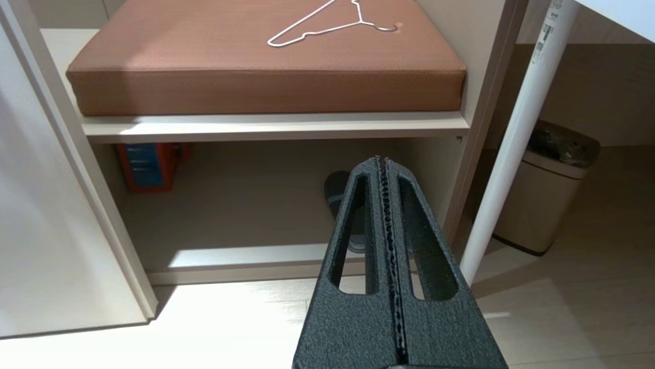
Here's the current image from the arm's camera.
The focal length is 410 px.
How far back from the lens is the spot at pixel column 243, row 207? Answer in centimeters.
107.3 cm.
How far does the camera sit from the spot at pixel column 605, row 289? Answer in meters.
0.973 m.
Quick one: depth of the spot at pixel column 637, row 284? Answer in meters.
0.986 m.
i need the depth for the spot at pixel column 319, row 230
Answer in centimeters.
102.1 cm.
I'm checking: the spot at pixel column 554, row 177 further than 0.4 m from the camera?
Yes.
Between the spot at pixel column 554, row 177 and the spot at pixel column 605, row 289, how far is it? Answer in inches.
13.0 in.
